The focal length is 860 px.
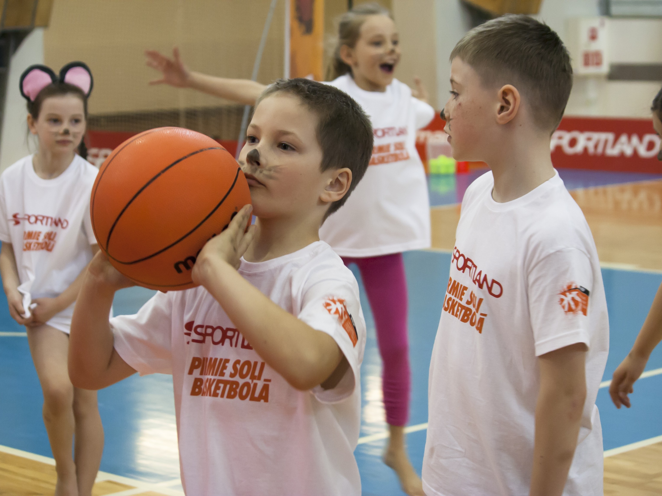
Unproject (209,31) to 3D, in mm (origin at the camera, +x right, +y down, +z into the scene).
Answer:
(-2055, -3654, 14386)

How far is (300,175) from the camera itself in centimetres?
159

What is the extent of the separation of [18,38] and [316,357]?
454 inches

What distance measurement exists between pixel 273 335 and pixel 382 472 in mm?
2141

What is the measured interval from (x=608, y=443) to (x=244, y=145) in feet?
8.74

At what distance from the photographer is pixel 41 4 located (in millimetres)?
11638

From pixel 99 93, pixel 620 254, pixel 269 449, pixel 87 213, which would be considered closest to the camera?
pixel 269 449

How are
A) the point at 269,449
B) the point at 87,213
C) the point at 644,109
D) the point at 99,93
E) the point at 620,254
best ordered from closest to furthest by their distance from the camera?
the point at 269,449, the point at 644,109, the point at 87,213, the point at 620,254, the point at 99,93

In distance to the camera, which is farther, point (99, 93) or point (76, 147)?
point (99, 93)

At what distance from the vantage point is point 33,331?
307 cm

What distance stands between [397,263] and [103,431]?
4.55 feet

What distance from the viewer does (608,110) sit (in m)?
17.6

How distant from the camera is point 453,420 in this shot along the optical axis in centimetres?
181

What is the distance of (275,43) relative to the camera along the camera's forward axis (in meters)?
13.8

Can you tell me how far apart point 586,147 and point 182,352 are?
40.6 ft

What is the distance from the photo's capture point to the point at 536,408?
5.37 feet

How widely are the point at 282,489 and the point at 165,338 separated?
38cm

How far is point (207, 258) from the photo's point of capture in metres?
1.41

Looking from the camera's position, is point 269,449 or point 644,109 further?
point 644,109

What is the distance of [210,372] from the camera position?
62.8 inches

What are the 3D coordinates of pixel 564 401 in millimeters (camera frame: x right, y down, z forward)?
(423, 279, 1562)

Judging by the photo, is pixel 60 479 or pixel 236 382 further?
pixel 60 479

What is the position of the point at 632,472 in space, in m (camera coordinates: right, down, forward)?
(1.17, 0.87, 3.35)
